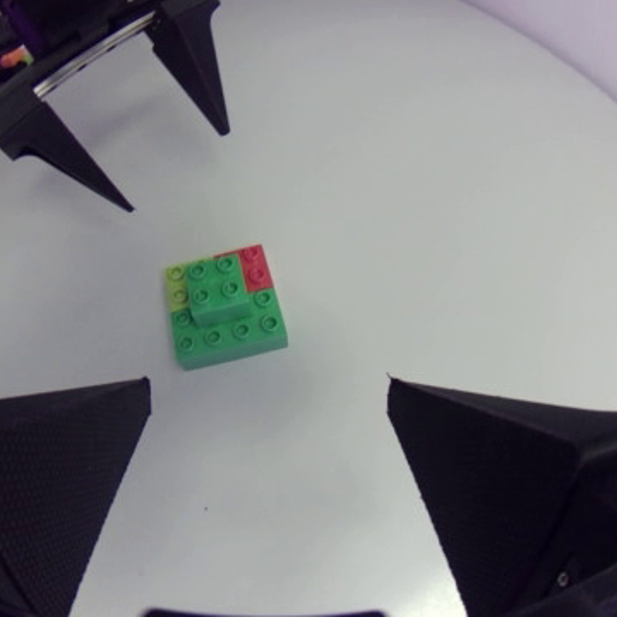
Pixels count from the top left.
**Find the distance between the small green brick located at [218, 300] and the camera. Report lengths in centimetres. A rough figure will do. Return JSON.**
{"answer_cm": 21}

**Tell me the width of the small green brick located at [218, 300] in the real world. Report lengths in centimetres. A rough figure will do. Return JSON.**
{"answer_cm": 3}

